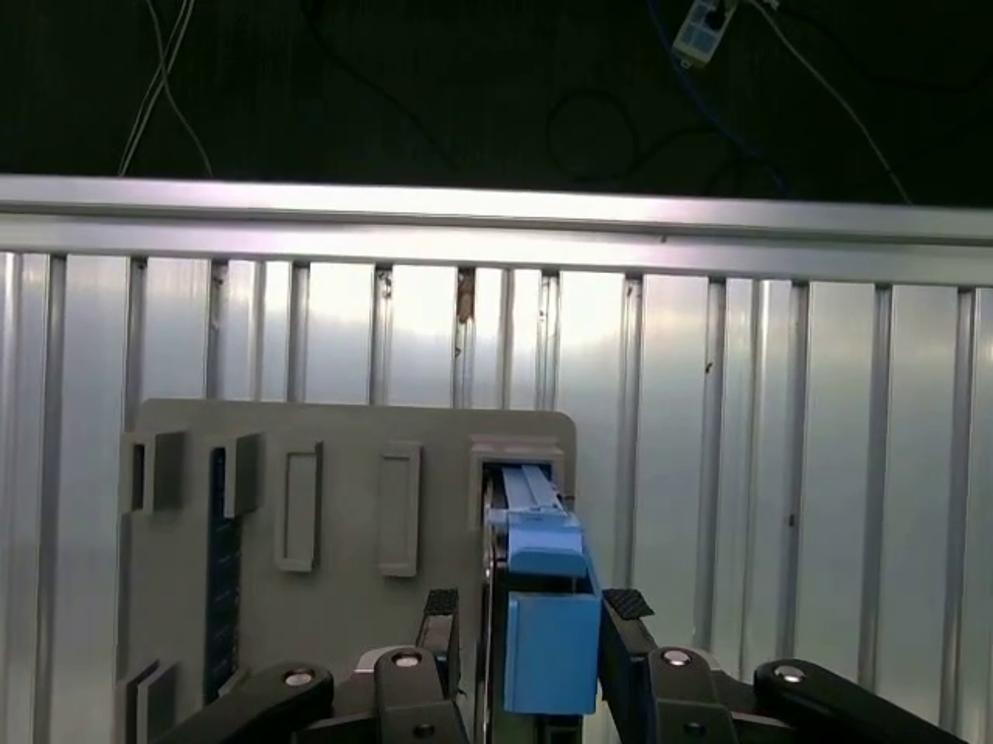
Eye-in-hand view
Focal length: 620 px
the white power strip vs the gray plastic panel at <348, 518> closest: gray plastic panel
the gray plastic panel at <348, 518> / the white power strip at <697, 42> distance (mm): 1156
